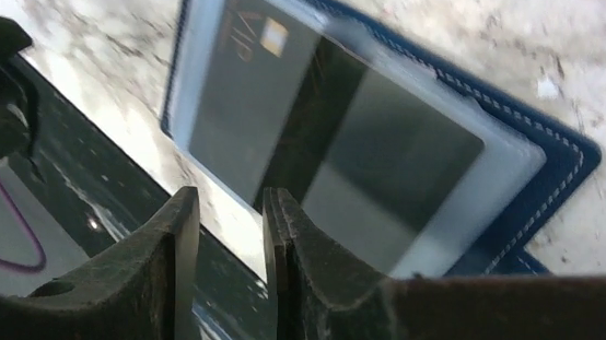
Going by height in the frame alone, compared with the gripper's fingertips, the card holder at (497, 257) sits lower.
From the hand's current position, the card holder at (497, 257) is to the right.
